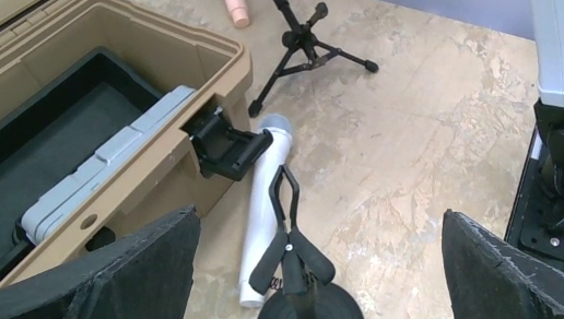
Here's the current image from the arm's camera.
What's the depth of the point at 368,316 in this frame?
Approximately 19 in.
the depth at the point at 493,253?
Maybe 4 in.
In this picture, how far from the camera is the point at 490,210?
About 21 in from the camera.
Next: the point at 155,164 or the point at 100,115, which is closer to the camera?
The point at 155,164, it seems.
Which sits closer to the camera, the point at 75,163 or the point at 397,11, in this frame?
The point at 75,163 is closer.
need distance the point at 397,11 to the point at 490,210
Roughly 15 in.
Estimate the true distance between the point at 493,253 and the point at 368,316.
Around 16 in.
